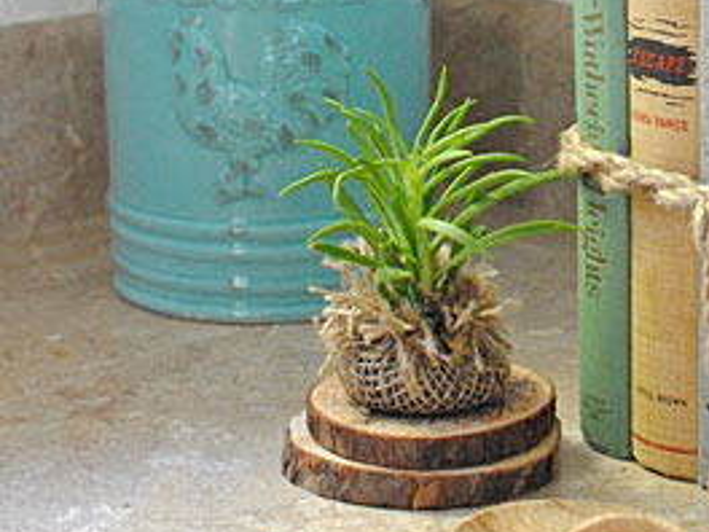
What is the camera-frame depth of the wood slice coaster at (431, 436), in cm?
120.9
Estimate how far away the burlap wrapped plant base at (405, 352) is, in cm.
120.7
